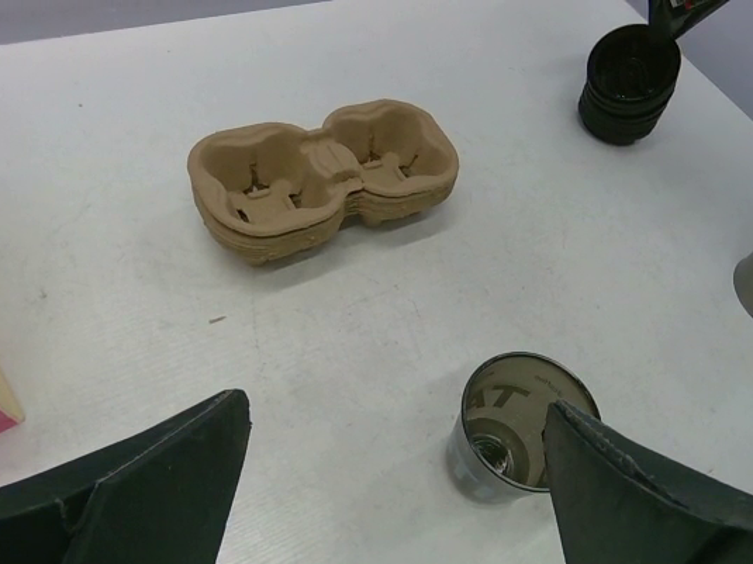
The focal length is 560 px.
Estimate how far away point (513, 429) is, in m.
0.41
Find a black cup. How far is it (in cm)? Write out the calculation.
Position in the image: (632, 63)
Edges: (588, 63), (665, 104)
Apparent span = √((665 - 588)² + (104 - 63)²) = 87 px
Actual span ≈ 8.9 cm
Depth = focal length × actual span / apparent span = 560 × 8.9 / 87 = 57.3 cm
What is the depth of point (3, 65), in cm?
49.6
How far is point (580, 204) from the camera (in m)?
0.56
